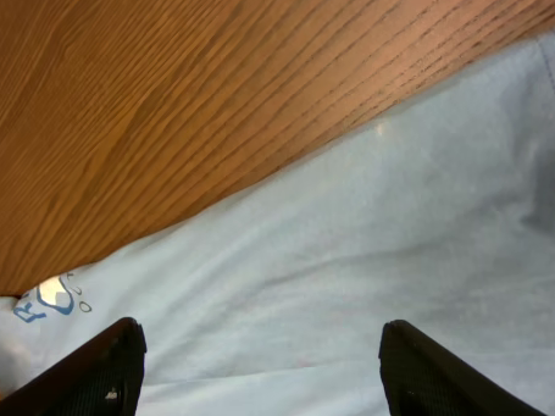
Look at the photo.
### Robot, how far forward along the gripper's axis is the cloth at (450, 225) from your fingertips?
~123mm.

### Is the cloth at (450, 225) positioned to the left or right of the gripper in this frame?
Right.

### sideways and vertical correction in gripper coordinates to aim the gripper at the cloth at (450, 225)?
105mm to the right; 36mm down.

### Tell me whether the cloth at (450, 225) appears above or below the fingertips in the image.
Above.

